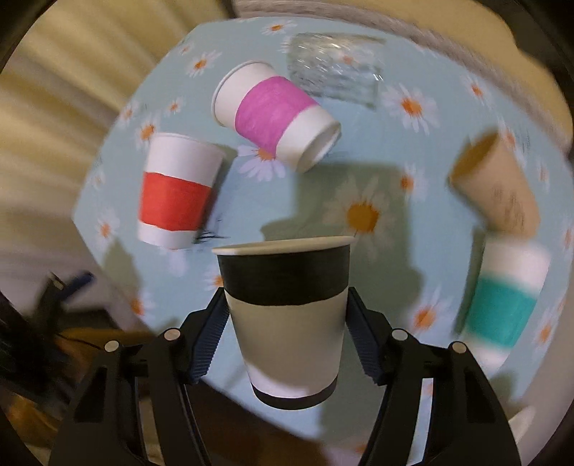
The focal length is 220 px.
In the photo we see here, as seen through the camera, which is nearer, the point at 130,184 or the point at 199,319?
the point at 199,319

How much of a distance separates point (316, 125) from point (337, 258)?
9.7cm

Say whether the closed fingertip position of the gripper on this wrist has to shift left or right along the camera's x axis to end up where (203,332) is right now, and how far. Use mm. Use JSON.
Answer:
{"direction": "left", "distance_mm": 34}

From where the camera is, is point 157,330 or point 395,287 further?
point 157,330

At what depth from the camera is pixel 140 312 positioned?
0.212 m

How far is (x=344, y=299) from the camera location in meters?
0.099

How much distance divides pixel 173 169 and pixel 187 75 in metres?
0.231

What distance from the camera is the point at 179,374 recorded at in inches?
2.31

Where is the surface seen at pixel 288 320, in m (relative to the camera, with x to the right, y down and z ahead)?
(0.002, 0.033, 0.084)

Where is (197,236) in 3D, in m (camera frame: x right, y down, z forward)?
(-0.085, -0.002, 0.204)

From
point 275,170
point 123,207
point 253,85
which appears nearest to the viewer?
point 253,85

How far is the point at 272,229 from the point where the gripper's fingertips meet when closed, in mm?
74

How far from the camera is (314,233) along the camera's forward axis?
17.9 centimetres

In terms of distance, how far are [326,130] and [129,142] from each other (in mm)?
302

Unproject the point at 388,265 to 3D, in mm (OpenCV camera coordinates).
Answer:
(83, 22, 162)

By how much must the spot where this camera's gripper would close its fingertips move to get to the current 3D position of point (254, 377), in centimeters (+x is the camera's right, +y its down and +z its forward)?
(-1.7, 3.7, -3.1)

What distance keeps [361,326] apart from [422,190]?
0.139 metres

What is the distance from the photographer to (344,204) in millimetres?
176

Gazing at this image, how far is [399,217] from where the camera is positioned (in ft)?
0.538

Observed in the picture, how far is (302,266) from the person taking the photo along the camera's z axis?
8.2 centimetres

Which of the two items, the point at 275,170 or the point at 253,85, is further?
the point at 275,170

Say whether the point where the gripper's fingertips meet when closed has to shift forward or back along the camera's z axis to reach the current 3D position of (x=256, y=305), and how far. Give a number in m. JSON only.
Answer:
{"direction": "back", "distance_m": 0.043}

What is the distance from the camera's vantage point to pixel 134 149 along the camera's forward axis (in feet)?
0.815

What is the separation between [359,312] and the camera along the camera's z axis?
0.304 feet

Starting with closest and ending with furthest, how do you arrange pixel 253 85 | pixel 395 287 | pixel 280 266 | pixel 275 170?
pixel 280 266, pixel 253 85, pixel 395 287, pixel 275 170

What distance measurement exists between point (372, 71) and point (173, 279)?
1.035ft

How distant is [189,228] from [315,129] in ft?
0.417
